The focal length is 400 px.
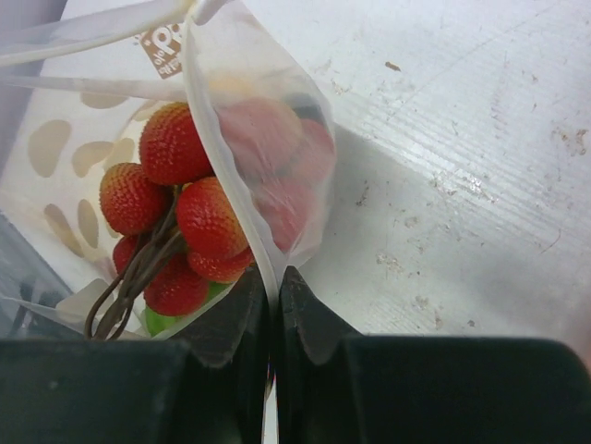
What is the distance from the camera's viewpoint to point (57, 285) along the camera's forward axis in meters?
0.424

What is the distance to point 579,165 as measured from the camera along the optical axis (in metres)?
0.242

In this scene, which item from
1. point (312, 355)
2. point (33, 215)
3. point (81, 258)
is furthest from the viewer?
point (33, 215)

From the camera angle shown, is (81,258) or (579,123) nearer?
(579,123)

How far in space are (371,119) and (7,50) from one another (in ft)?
1.429

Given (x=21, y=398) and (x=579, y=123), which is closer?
(x=21, y=398)

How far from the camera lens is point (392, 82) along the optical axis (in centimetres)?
29.1

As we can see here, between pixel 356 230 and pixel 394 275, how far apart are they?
4.2cm

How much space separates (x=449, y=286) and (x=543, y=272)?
0.180 ft

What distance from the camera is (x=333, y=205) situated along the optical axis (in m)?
0.307

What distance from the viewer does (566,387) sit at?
0.032 meters

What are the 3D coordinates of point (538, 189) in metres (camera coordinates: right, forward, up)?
(0.150, 0.251, 0.020)

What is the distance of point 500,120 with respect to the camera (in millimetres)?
261

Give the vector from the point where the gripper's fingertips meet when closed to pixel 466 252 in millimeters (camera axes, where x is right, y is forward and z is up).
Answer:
(121, 118, -2)

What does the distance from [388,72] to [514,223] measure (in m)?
0.135

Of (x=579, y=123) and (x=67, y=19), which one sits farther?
(x=67, y=19)

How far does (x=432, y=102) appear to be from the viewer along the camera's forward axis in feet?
0.915

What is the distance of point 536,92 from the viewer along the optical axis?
0.253m

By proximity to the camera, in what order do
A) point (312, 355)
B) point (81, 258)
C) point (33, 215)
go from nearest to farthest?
1. point (312, 355)
2. point (81, 258)
3. point (33, 215)

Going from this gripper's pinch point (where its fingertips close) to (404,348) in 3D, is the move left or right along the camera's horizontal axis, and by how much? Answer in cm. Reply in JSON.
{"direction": "right", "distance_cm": 1.8}

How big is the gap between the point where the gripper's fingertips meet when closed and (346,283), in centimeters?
16.1

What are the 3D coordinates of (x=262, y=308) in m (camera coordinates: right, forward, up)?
(-0.009, 0.105, -0.023)

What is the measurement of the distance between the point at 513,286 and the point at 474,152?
0.089 m

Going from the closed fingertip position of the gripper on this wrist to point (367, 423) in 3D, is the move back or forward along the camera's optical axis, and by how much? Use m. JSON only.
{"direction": "back", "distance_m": 0.117}

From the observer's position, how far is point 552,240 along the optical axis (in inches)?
9.74

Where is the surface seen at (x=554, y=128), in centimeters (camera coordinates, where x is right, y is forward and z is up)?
(15.8, 24.8, 5.7)

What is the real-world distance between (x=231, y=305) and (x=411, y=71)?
0.807ft
